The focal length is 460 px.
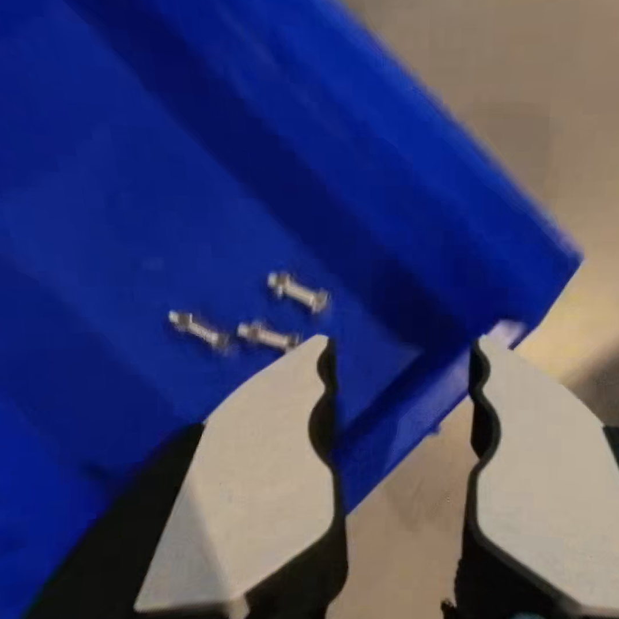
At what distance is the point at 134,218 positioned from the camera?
0.874 ft

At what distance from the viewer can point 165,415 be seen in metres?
0.241

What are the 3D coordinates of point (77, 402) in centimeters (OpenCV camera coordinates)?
(-10.6, 4.8, 24.5)

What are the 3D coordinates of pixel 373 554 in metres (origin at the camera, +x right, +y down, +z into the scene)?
(0.034, 0.126, 0.220)

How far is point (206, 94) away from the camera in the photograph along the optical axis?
0.281 metres

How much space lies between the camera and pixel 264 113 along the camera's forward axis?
0.882ft

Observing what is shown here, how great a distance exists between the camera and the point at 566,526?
6.2cm

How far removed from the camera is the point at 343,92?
19.4cm

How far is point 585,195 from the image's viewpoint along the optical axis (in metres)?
0.254

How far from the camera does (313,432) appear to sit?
0.092m

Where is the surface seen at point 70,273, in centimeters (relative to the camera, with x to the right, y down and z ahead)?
(-11.1, -1.3, 26.2)

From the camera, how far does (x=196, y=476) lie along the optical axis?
0.274 ft
